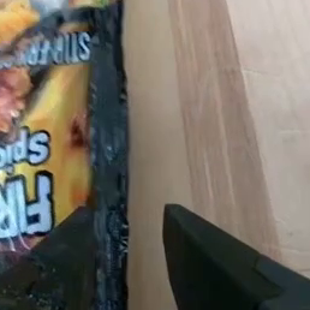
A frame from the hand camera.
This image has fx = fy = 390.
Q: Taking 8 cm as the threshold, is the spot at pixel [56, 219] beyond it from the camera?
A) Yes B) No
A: A)
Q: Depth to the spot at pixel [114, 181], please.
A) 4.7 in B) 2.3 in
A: A)
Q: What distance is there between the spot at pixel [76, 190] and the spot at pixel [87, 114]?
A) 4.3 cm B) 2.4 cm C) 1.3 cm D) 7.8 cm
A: B)
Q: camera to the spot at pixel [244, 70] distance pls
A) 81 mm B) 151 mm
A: B)
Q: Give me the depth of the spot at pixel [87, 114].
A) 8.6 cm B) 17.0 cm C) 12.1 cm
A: C)
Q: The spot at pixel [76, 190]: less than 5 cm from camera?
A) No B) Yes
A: A)
